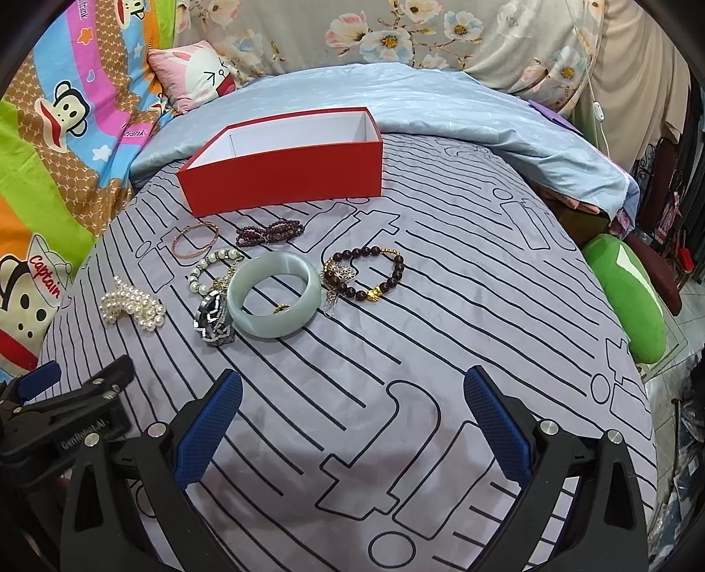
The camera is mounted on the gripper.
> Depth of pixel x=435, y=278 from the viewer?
Roughly 8.4 in.
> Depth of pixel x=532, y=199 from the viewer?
Roughly 11.5 in.
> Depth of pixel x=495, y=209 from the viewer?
Roughly 10.5 in.
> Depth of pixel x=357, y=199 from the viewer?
Roughly 11.3 in.
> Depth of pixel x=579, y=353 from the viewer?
Roughly 6.3 in.
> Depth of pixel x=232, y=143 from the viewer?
Roughly 14.7 in.
